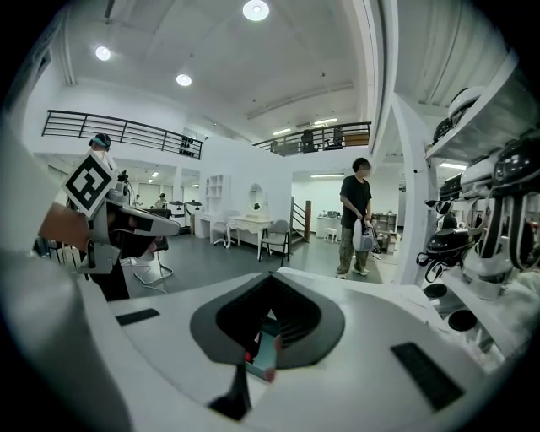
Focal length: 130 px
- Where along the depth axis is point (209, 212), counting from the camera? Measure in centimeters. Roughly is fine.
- 378 cm
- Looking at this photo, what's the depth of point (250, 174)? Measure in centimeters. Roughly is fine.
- 307 cm
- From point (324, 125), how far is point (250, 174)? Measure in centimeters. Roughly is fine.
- 571 cm
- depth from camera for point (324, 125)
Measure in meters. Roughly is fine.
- 5.85 m
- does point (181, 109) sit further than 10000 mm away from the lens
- No
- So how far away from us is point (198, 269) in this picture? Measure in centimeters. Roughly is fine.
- 184 cm
